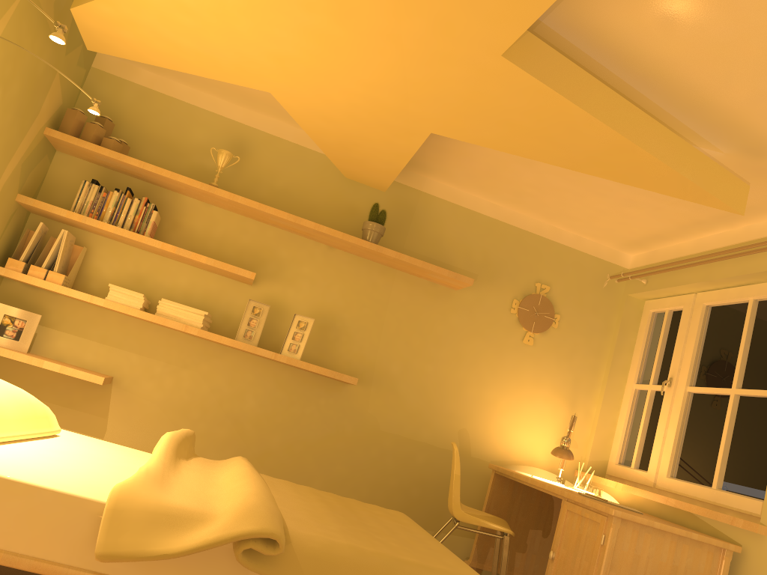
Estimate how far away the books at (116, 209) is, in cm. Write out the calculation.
Edge pixels: (121, 191), (108, 223)
Physical size ≈ 20.0 cm
Size in the image = √((121 − 108)² + (223 − 191)²) = 35 px
Focal length ≈ 660 px
Distance = focal length × physical size / size in the image = 660 × 20.0 / 35 = 377.1 cm
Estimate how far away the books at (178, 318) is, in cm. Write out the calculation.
Edge pixels: (157, 311), (209, 326)
Physical size ≈ 31.7 cm
Size in the image = √((209 − 157)² + (326 − 311)²) = 54 px
Distance = focal length × physical size / size in the image = 660 × 31.7 / 54 = 387.4 cm
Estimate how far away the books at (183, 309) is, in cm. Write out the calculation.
Edge pixels: (156, 307), (211, 318)
Physical size ≈ 32.2 cm
Size in the image = √((211 − 156)² + (318 − 307)²) = 56 px
Distance = focal length × physical size / size in the image = 660 × 32.2 / 56 = 379.5 cm
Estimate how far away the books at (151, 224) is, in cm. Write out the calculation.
Edge pixels: (158, 211), (148, 237)
Physical size ≈ 15.8 cm
Size in the image = √((158 − 148)² + (237 − 211)²) = 28 px
Distance = focal length × physical size / size in the image = 660 × 15.8 / 28 = 372.4 cm
